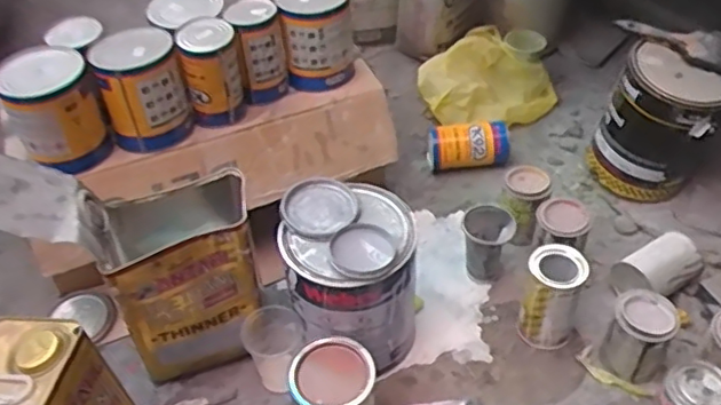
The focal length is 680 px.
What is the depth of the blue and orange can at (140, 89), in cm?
89.1
